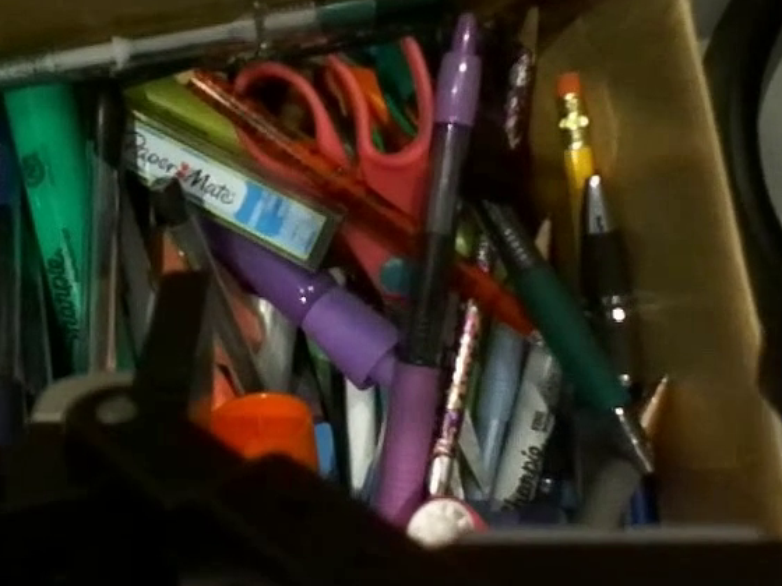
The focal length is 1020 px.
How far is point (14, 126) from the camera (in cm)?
26.0
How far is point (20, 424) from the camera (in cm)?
23.4
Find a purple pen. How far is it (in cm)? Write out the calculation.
Location: (341, 322)
Opposite edges: (246, 237), (393, 373)
Span in pixels = √((393 - 246)² + (373 - 237)²) = 200 px
True span ≈ 5.1 cm
Depth = focal length × true span / span in pixels = 1020 × 5.1 / 200 = 26.0 cm
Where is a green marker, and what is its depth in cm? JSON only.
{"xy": [38, 106], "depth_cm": 25.9}
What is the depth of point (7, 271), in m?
0.251
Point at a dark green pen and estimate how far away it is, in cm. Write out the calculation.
Location: (546, 297)
Opposite edges: (493, 202), (646, 472)
Span in pixels = √((646 - 493)² + (472 - 202)²) = 310 px
True span ≈ 7.5 cm
Depth = focal length × true span / span in pixels = 1020 × 7.5 / 310 = 24.7 cm
